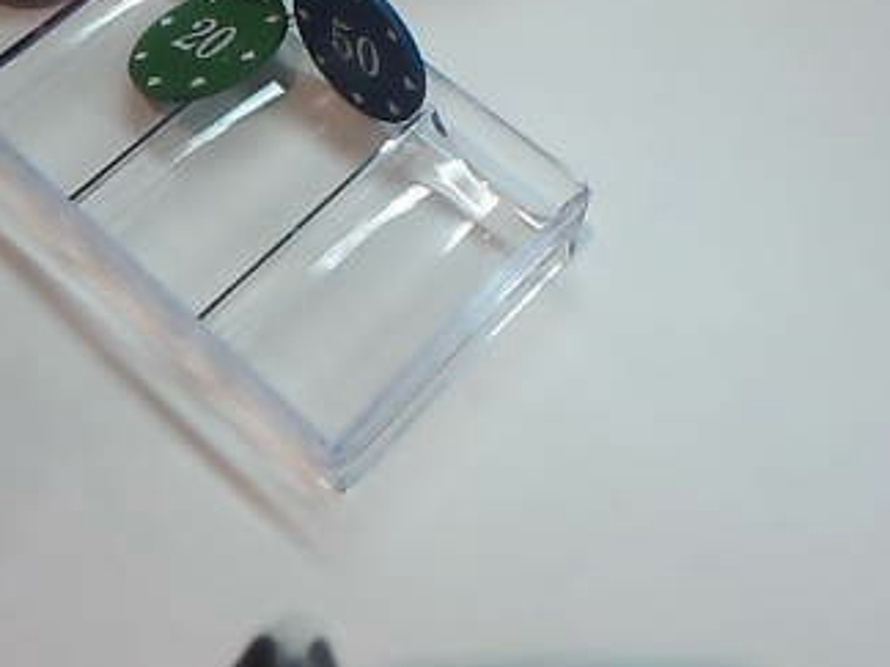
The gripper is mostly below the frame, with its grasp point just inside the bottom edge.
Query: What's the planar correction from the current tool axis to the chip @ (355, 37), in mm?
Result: left: 6 mm / down: 37 mm
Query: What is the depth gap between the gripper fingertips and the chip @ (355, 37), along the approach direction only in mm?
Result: 179 mm
